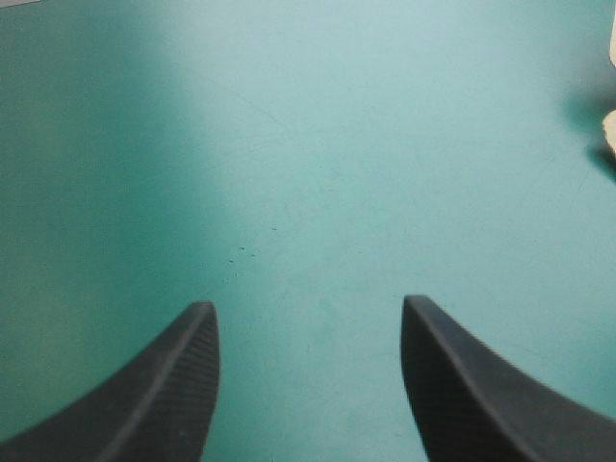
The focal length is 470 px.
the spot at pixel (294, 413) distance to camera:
274mm
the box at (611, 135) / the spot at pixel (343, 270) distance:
232mm
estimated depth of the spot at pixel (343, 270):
328mm
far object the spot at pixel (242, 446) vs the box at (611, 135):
the box at (611, 135)
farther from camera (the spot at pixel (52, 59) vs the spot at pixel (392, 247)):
the spot at pixel (52, 59)
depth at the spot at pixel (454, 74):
441mm
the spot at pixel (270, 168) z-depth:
391mm
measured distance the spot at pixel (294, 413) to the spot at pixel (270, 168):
191mm
